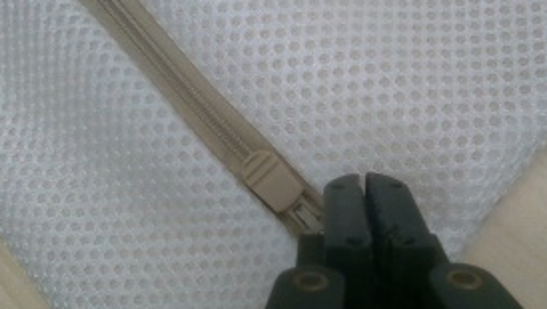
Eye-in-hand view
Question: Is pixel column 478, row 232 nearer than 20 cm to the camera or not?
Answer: Yes

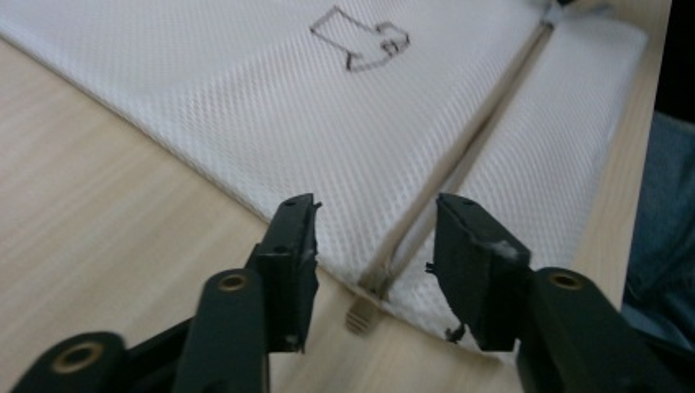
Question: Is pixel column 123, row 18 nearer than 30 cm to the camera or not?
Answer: Yes

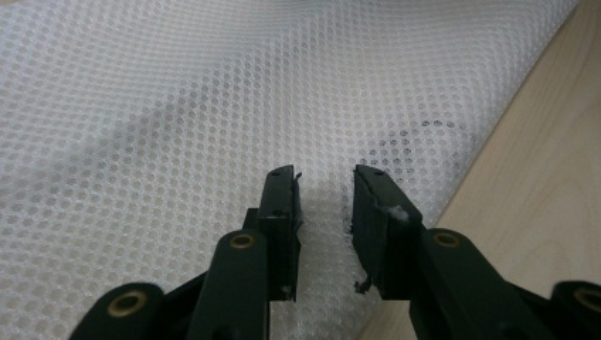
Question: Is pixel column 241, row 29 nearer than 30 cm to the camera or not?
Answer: Yes

